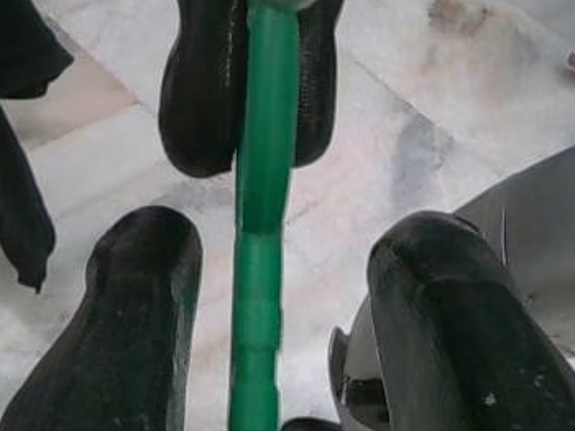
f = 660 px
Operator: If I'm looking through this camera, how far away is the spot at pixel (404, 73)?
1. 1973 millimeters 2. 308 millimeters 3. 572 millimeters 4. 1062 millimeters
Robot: 4
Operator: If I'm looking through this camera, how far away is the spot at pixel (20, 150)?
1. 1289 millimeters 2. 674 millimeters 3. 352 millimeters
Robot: 2
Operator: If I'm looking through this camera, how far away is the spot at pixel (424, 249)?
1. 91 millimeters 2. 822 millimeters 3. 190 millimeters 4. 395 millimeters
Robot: 1
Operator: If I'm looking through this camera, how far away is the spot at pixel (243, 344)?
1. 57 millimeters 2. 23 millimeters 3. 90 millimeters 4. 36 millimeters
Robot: 3
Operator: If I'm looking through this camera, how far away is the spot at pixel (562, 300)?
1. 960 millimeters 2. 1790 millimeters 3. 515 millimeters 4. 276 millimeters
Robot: 4
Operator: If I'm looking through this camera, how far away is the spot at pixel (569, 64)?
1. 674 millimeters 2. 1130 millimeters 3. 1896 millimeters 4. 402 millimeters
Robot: 2
